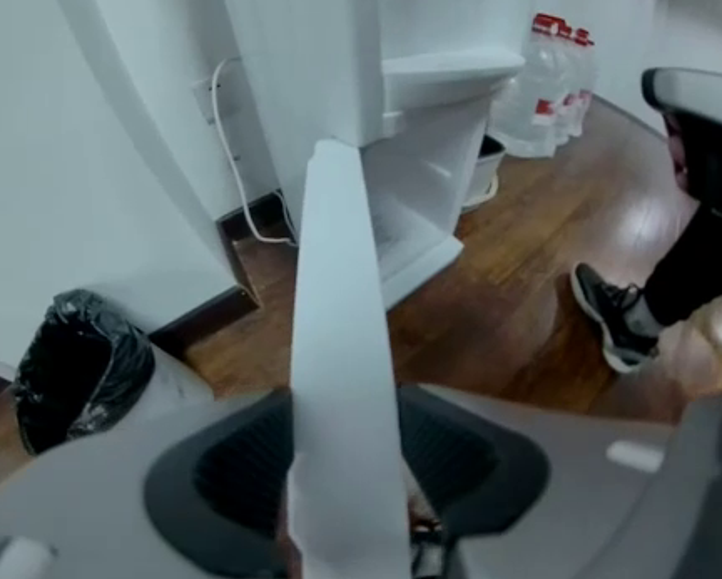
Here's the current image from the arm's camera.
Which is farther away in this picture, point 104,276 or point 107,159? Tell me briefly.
That would be point 104,276.
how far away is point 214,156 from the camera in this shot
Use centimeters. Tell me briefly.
Point 214,156 sits about 44 cm away.
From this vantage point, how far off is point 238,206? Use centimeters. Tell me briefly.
It's roughly 57 cm from the lens.
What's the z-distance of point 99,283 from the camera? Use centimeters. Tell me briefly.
Roughly 26 cm from the viewpoint.
